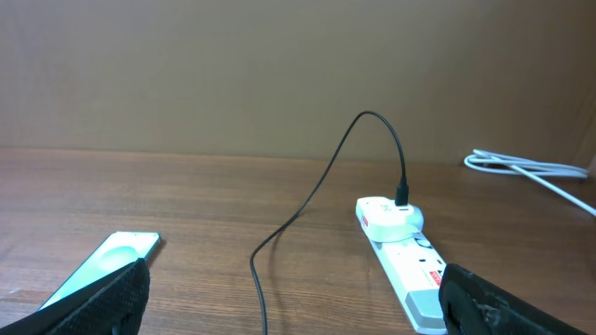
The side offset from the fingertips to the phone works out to 21 centimeters to the left.
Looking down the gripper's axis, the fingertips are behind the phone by 22 centimeters.
